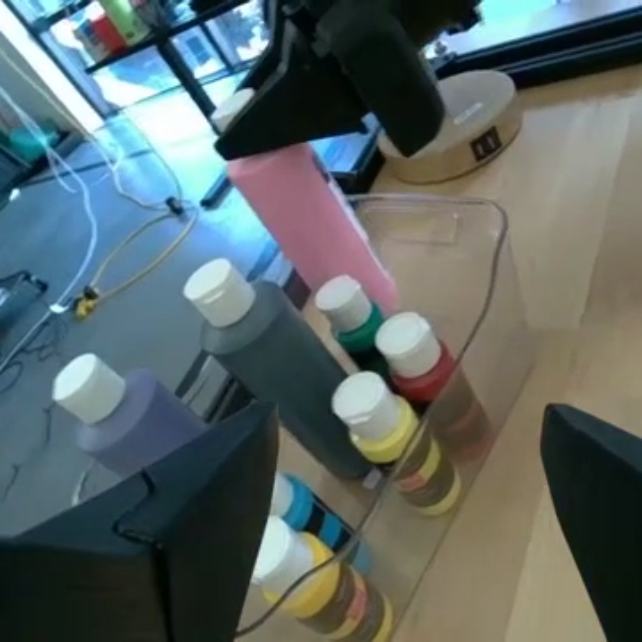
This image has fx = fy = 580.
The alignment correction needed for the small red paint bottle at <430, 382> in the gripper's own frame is 2.7 cm right and 7.1 cm down.
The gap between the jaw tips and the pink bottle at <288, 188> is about 22.8 cm.
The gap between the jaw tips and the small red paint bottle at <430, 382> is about 18.5 cm.
